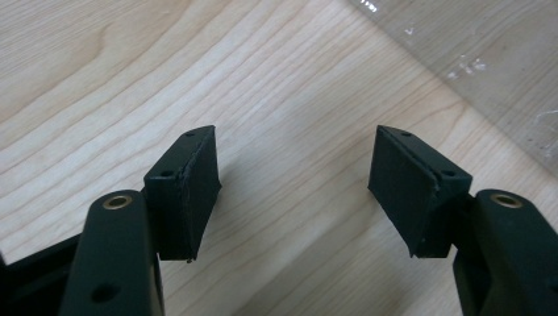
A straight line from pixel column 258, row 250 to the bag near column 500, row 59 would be 13.9 cm long.
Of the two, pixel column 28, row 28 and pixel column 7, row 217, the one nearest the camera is pixel column 7, row 217.
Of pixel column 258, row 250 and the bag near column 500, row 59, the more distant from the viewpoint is the bag near column 500, row 59.
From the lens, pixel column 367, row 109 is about 12.3 cm away.
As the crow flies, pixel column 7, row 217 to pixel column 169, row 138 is 6.4 cm.
